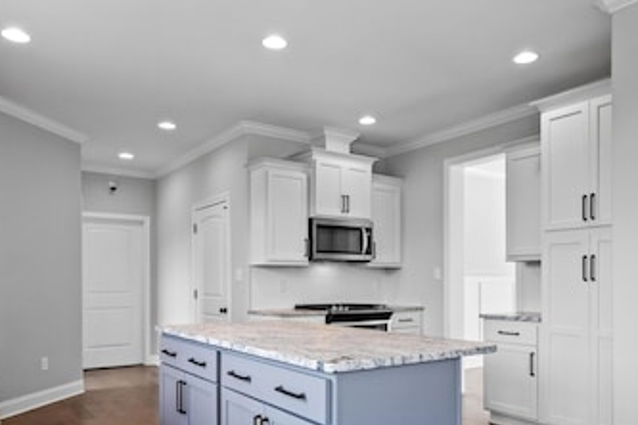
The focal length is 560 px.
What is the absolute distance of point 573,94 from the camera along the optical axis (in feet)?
12.5

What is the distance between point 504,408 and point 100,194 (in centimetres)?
556

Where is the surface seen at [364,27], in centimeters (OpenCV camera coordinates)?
(28, -106, 345)

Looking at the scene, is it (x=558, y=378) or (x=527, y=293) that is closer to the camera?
(x=558, y=378)

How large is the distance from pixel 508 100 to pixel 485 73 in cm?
65

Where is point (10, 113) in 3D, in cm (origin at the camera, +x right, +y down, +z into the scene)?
(-252, -77, 482)

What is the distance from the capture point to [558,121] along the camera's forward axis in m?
3.92

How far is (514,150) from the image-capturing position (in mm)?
4472

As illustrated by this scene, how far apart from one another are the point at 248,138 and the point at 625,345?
3713 mm

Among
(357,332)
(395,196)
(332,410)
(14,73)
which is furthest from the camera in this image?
(395,196)

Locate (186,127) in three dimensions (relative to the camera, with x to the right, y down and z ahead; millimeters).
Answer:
(-1254, -780, 5534)

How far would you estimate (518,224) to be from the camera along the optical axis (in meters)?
4.36

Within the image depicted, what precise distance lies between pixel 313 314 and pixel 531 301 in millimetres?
1872

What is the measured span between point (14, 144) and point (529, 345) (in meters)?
4.43

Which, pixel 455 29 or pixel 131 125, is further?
pixel 131 125

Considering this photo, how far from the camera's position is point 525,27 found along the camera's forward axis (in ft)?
11.2

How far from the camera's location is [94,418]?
4369mm

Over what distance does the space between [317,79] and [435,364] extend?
275cm

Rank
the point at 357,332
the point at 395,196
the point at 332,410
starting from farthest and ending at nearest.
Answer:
1. the point at 395,196
2. the point at 357,332
3. the point at 332,410

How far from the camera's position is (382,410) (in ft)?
6.07

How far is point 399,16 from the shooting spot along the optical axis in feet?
10.8

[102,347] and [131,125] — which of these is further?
[102,347]

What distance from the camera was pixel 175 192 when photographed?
7.00 m
